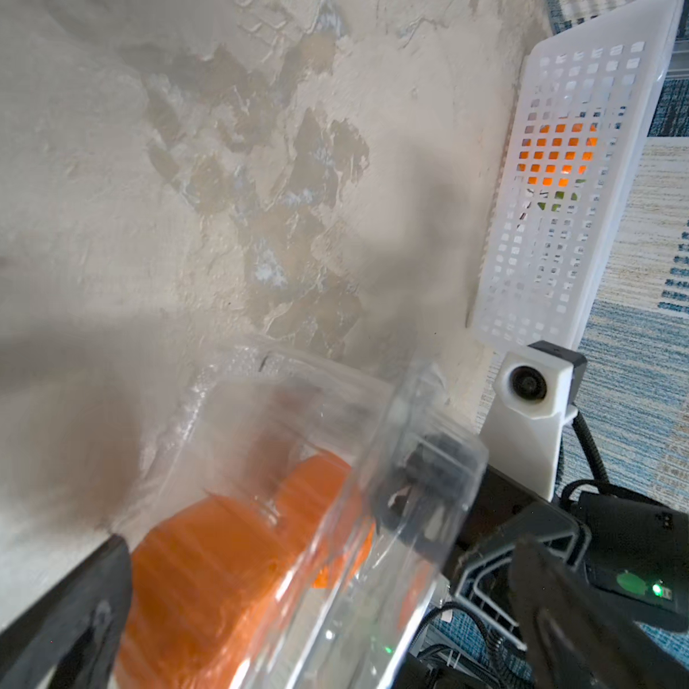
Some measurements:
Q: Should the end effector go left or right so it's aligned with the white basket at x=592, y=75?
A: right
Q: How deep is the white basket relative to the fingertips, in the gripper's pointing direction, in centimeters? Just the number.
A: 31.6
Q: To center the gripper's aim on the white basket, which vertical direction in the camera picture?
A: up
